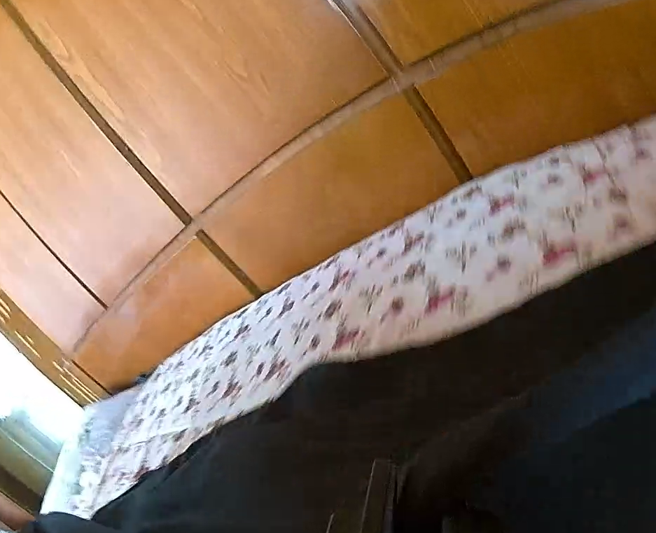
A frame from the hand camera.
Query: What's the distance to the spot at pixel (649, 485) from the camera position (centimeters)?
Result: 10.7 centimeters
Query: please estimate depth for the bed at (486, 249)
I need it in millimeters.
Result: 340 millimeters
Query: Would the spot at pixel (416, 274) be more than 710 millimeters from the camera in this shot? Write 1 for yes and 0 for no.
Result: 0
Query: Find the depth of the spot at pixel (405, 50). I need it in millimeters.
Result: 422 millimeters
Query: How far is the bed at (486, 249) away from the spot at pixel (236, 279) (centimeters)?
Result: 46.1 centimeters
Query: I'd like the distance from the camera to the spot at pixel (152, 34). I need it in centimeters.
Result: 48.0 centimeters
